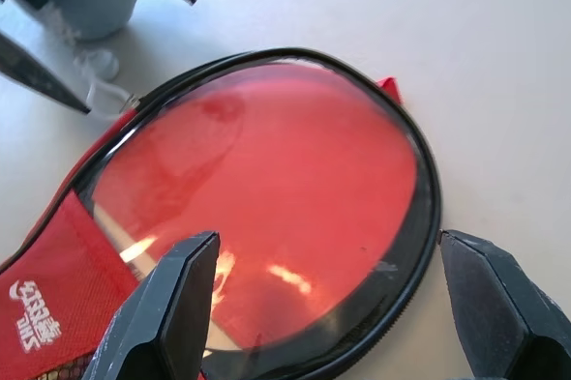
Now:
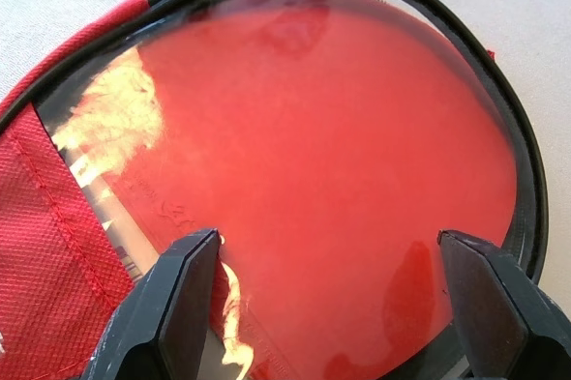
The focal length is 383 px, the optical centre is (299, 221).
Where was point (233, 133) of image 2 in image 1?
[195, 180]
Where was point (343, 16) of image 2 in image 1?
[261, 87]
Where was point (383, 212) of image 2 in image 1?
[305, 212]
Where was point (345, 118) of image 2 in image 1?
[271, 154]
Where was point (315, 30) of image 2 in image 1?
[243, 100]
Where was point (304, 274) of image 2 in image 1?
[254, 263]
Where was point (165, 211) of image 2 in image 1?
[154, 238]
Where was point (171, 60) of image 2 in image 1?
[147, 140]
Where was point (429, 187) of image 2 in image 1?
[337, 189]
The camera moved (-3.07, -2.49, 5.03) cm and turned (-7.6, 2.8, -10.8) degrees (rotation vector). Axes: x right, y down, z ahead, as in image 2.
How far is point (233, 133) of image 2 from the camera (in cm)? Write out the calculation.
In image 1: (195, 180)
Lens distortion: small
Without the rotation = (195, 180) rotated by (7.6, -2.8, 10.8) degrees = (186, 105)
Disparity in x = 186 − 233 = -47 px
Pixels from centre = 186 − 299 = -113 px
Depth = (focal length × move right − pixels from centre × move ahead) / disparity = (383 × (-3.07) − (-113) × 5.03) / (-47) = (-1175.81 − (-568.39)) / (-47) = -607.42 / (-47) = 12.9 cm
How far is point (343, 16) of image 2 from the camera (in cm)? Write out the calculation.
In image 1: (261, 87)
Lens distortion: small
Without the rotation = (261, 87) rotated by (7.6, -2.8, 10.8) degrees = (272, 19)
Disparity in x = 272 − 343 = -71 px
Pixels from centre = 272 − 299 = -27 px
Depth = (focal length × move right − pixels from centre × move ahead) / disparity = (383 × (-3.07) − (-27) × 5.03) / (-71) = (-1175.81 − (-135.81)) / (-71) = -1040 / (-71) = 14.6 cm
